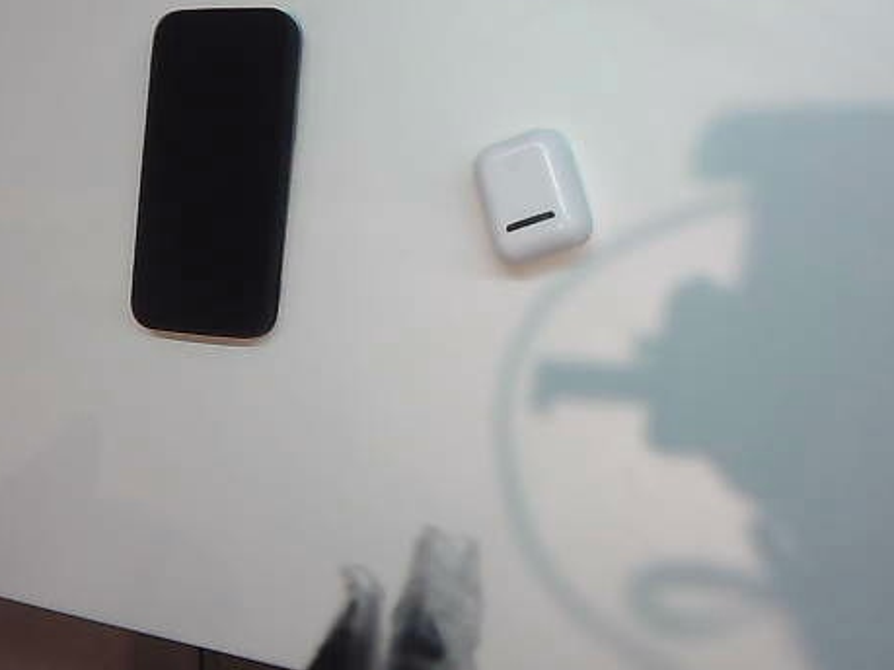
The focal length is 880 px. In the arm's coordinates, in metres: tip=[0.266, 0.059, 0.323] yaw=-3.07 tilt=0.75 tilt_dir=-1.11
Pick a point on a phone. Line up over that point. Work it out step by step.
Phone: pixel (221, 108)
Spot straight below the gripper: (694, 442)
Error right in the image ≈ -0.227 m
Error up in the image ≈ 0.158 m
Image right, in the arm's axes = (cos(yaw), sin(yaw)) = (cos(-3.07), sin(-3.07)) = (-0.997, -0.072)
Image up, in the arm's axes = (-sin(yaw), cos(yaw)) = (0.072, -0.997)
Move = error right × image right + error up × image up = -0.227 × (-0.997, -0.072) + 0.158 × (0.072, -0.997) = (0.238, -0.141) m
Target = tip + move = (0.266, 0.059) + (0.238, -0.141) = (0.504, -0.082) m
Length of the move = √(0.238² + (-0.141)²) = 0.277 m
Lined up before the move (within 0.02 m)? 0.277 ≥ 0.02, so no
